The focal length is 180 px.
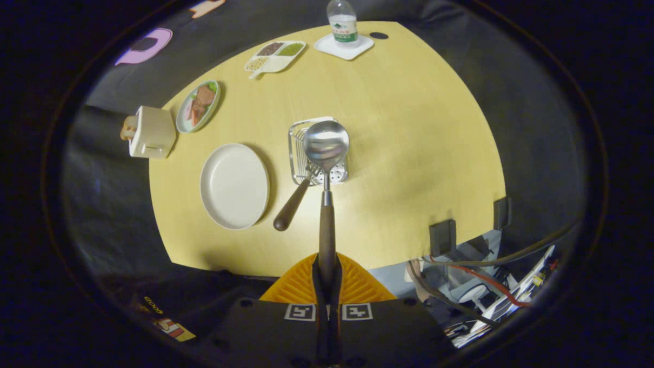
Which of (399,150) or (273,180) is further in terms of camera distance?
(273,180)

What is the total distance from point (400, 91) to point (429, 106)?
2.89 inches

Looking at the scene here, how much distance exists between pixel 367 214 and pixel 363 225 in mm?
25

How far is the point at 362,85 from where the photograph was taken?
1.087 ft

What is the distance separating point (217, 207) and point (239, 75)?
1.479 feet

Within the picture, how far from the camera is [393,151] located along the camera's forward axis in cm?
31.8

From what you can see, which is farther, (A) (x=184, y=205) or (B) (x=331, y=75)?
(A) (x=184, y=205)

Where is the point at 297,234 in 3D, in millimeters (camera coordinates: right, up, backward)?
(-62, -118, -346)

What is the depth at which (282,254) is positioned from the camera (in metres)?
0.35

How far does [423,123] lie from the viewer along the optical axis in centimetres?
30.7

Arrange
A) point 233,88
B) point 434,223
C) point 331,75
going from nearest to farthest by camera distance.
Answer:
point 434,223 → point 331,75 → point 233,88

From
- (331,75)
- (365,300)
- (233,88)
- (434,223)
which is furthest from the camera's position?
(233,88)

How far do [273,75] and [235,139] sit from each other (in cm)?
22.3

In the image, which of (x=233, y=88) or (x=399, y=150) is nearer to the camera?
(x=399, y=150)

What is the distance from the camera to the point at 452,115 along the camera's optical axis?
0.963 feet

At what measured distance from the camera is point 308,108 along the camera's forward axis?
1.154 feet

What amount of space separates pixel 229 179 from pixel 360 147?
0.982 ft

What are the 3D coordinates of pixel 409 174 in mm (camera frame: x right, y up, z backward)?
(158, 22, -312)

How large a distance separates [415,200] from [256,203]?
325 millimetres

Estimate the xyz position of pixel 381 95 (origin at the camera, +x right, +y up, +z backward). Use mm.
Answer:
(116, 220, -324)

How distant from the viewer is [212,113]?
1.296ft

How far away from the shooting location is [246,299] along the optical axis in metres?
0.06

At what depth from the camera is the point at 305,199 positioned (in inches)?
13.64
